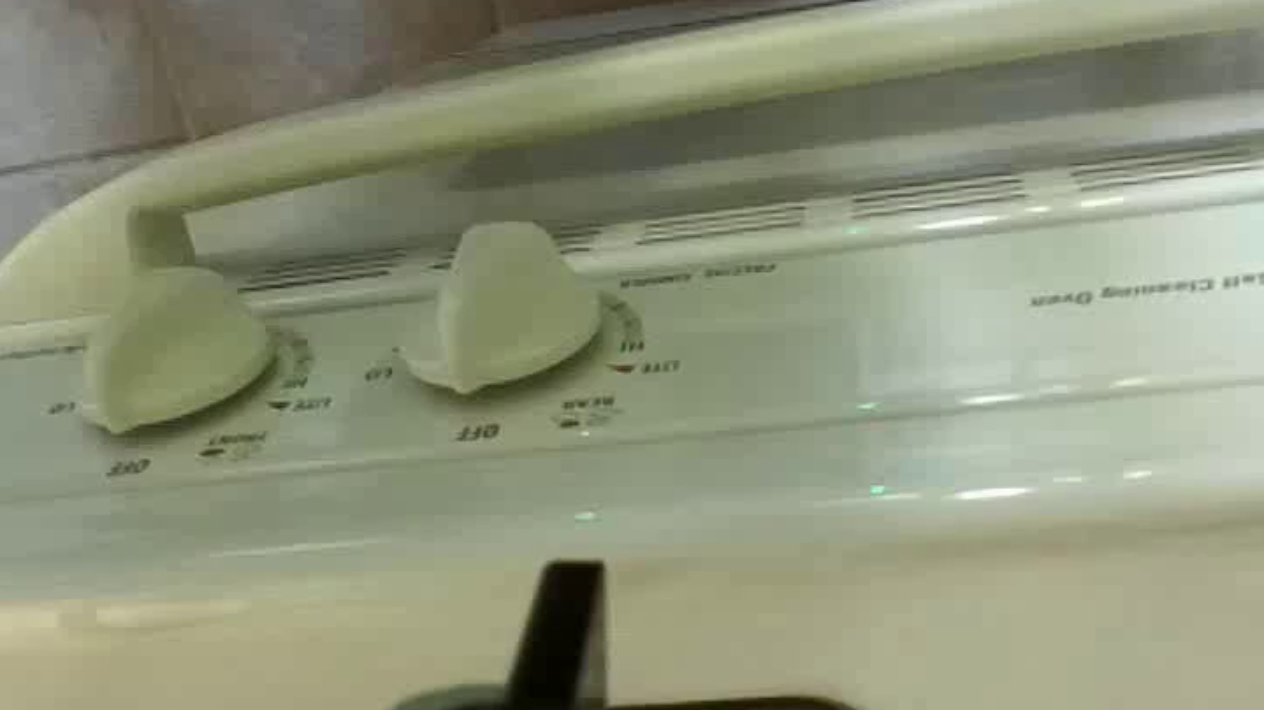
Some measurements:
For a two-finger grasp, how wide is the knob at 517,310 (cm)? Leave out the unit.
3.7

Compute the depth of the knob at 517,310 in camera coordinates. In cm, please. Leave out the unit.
31.6

